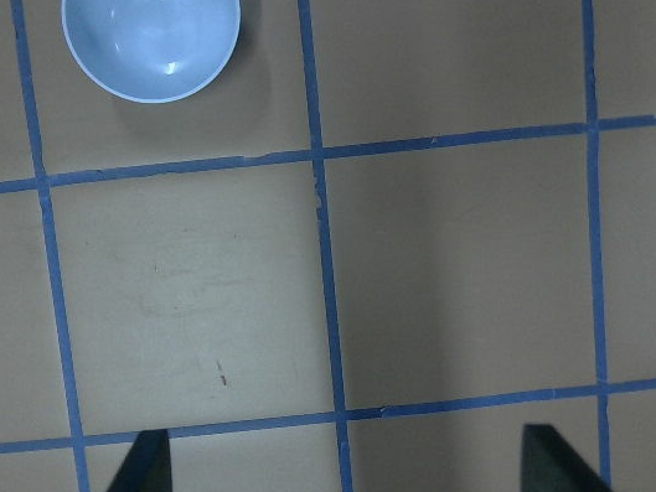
Side offset from my fingertips to the blue bowl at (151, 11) (millimeters)? Leave out the unit. Count right as positive. -136
How far ahead along the tool axis is the blue bowl from the TCP (millimeters)? Leave out the unit. 344
In the gripper's own coordinates, how far up or down is the blue bowl from its approach axis (millimeters)? Leave out the unit. Count up as positive. 205
